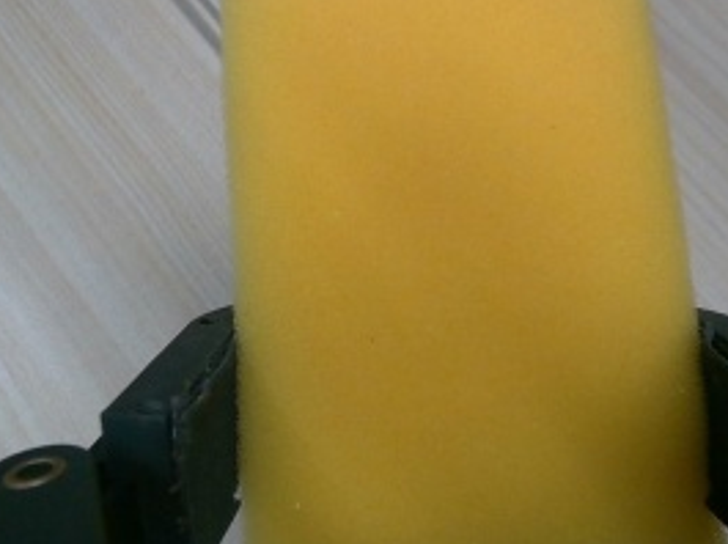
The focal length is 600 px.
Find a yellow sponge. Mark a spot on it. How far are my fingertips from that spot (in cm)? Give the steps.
Where the fingertips would meet: pixel (458, 339), depth ~ 11.2 cm
Yellow sponge: pixel (471, 394), depth ~ 8.4 cm
Forward = object depth - fingertip depth = 8.4 - 11.2 = -2.8 cm
Right of the fingertips ~ 0.0 cm
Down from the fingertips ~ 0.6 cm
Total distance = sqrt(forward**2 + right**2 + down**2) = sqrt((-2.8)**2 + 0.0**2 + 0.6**2) = 2.9 cm
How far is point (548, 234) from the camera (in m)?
0.09
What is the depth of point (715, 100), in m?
0.24
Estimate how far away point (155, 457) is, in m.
0.07
